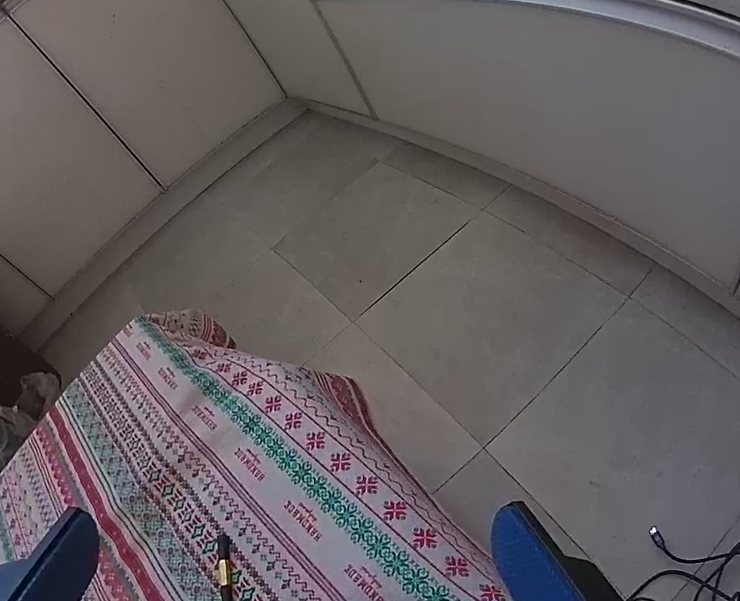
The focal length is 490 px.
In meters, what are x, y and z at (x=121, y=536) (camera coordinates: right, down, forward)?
(-0.213, 0.201, 0.347)

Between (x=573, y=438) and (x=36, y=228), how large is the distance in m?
1.162

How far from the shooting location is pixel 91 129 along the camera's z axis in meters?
0.946

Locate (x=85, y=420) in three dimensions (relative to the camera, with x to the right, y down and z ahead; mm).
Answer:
(-307, 123, 454)

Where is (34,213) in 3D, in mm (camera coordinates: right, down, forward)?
(-766, -235, 942)

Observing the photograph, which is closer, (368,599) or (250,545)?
(368,599)

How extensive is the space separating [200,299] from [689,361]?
0.867 meters

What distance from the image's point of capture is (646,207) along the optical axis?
1.740 feet

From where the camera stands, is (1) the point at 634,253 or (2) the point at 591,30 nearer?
(2) the point at 591,30

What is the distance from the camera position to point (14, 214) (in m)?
0.910

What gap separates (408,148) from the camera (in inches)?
39.79

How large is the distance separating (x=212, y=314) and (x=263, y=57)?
68.0 centimetres

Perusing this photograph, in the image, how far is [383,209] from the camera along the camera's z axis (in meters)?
0.910

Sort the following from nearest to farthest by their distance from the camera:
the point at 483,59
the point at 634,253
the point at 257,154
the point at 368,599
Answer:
the point at 368,599 < the point at 483,59 < the point at 634,253 < the point at 257,154

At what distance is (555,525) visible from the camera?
479mm

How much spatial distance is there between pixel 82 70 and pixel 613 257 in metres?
1.091

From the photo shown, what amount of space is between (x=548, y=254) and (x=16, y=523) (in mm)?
800

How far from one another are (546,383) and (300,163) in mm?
787

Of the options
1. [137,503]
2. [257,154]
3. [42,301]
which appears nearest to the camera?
[137,503]

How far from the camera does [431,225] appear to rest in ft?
2.752

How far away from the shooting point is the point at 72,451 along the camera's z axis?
1.420 feet

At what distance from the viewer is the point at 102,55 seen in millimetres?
879

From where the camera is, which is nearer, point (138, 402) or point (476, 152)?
point (138, 402)
